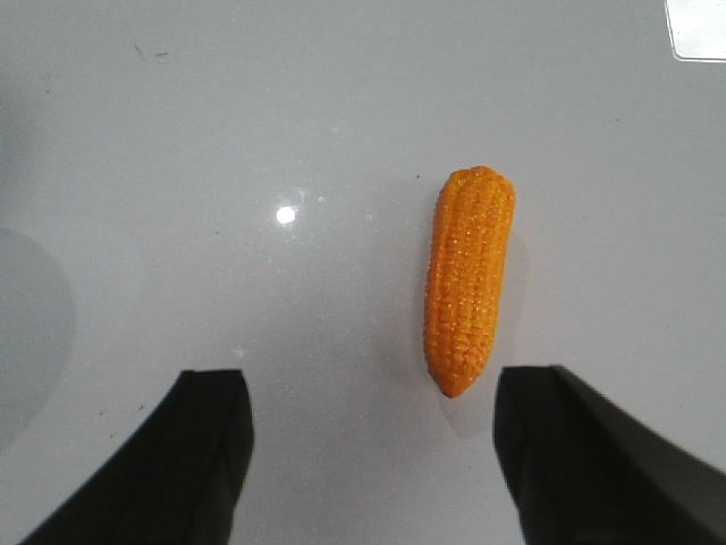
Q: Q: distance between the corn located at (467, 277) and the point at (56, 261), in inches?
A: About 10.5 in, straight-line.
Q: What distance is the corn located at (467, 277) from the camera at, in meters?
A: Approximately 0.303 m.
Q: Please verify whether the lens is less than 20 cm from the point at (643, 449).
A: yes
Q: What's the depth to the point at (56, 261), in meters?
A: Maybe 0.371 m.
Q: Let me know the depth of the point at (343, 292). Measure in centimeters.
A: Somewhere near 34.7 cm.
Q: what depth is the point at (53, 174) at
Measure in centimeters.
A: 40.3 cm or so.
